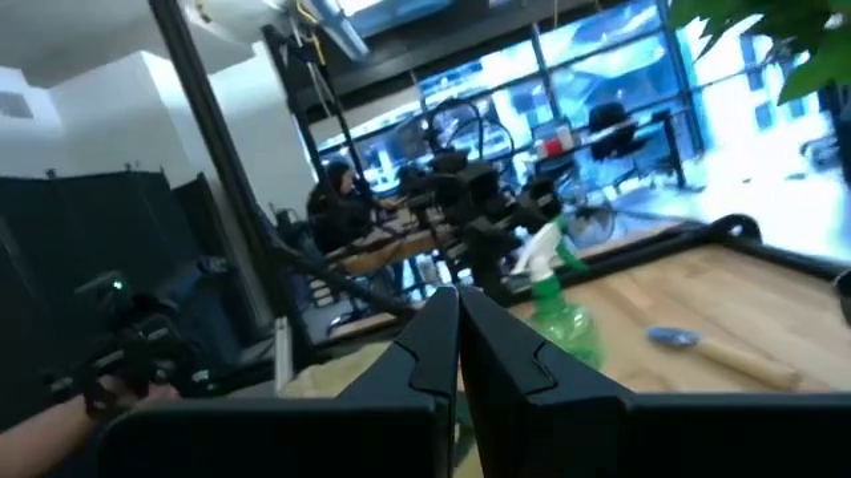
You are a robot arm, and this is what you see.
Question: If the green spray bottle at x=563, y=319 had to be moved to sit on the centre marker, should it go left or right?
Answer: Left.

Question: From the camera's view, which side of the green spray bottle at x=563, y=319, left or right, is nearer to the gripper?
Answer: Left.

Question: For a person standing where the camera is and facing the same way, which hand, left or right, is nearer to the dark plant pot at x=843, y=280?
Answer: Right.

